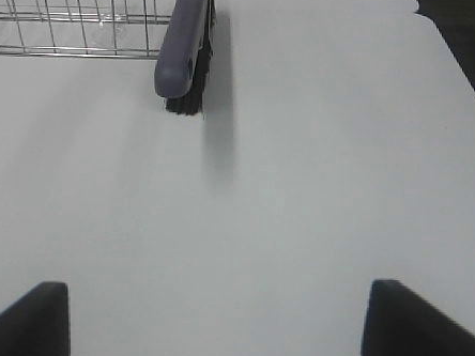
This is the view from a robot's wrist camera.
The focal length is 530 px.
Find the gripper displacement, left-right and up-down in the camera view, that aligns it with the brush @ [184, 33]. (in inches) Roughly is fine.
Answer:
That's 1 inch left and 1 inch up.
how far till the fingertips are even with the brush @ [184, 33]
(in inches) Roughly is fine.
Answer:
The brush @ [184, 33] is 14 inches ahead.
